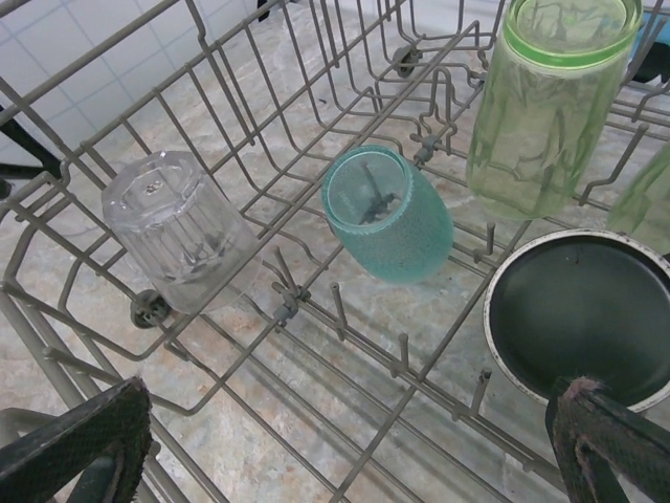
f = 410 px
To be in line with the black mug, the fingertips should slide 10.4 centimeters to the right.
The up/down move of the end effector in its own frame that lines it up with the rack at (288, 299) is 9.3 centimeters down.
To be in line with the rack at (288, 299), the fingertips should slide 4.2 centimeters to the left.
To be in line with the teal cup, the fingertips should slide 2.4 centimeters to the right.
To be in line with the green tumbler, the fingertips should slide 10.6 centimeters to the right.
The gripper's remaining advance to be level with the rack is 19.0 centimeters.
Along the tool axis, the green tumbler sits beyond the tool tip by 15.8 centimeters.
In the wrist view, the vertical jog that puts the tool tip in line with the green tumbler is 5.4 centimeters up.
